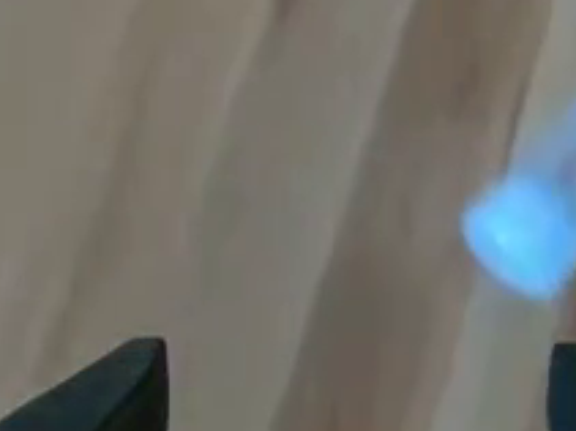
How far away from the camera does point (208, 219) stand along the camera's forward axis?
273 mm

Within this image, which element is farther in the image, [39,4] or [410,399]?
[39,4]

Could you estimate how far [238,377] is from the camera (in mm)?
260

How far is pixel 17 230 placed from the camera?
0.896 feet

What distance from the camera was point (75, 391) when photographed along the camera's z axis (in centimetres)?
8.8

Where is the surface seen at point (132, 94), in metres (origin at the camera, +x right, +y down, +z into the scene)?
(-0.050, -0.039, 0.285)

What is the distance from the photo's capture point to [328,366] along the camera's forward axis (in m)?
0.261

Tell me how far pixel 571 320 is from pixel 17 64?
0.192m

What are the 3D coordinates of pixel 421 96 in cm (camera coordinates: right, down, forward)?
(4.3, -3.8, 28.4)

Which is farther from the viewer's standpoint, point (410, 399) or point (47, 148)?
point (47, 148)

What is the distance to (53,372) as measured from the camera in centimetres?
26.1

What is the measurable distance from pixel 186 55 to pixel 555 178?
0.123 metres

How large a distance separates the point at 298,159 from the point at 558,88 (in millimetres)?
87

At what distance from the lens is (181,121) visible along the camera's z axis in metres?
0.282

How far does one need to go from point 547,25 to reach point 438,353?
11.5 centimetres

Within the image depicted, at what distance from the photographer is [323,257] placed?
0.885 ft

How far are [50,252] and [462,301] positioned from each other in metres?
0.126

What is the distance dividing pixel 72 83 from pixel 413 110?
0.361 feet

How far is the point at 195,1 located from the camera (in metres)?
0.294

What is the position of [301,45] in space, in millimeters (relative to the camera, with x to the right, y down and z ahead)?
(4, -55, 289)
